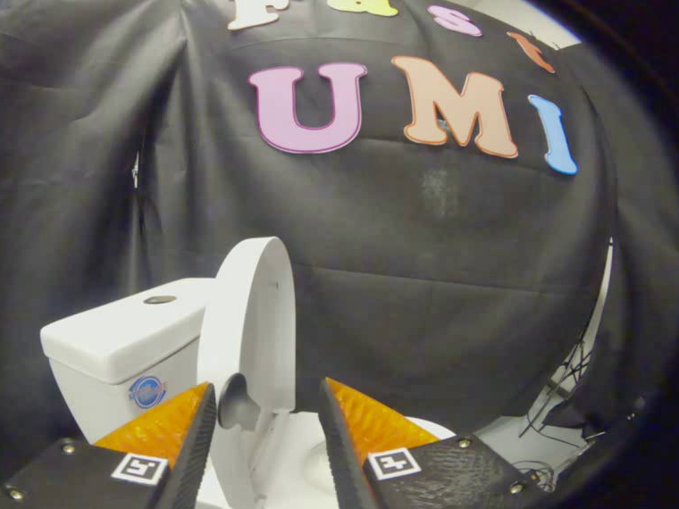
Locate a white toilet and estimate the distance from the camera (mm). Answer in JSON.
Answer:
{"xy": [154, 354], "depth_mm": 235}

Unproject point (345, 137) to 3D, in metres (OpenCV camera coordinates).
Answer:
(0.031, -0.358, 0.735)

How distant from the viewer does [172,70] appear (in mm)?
611

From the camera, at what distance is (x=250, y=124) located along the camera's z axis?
73.5cm

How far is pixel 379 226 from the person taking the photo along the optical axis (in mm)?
758

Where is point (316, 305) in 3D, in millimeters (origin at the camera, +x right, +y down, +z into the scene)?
(-58, 157, 770)

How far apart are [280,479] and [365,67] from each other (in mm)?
1112

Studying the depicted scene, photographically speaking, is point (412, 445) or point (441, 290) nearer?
point (412, 445)

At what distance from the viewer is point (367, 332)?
30.43 inches

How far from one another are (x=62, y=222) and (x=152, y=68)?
1.837 ft

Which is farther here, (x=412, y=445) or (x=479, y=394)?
(x=479, y=394)

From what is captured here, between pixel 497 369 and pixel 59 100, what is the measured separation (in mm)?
1453

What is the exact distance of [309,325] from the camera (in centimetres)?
77.5

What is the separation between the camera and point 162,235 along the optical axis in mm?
627

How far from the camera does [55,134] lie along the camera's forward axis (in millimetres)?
343

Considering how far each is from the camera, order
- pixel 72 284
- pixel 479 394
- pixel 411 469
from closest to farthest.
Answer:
pixel 411 469 < pixel 72 284 < pixel 479 394

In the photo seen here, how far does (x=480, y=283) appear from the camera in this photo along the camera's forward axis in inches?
30.24

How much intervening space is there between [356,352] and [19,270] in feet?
2.809
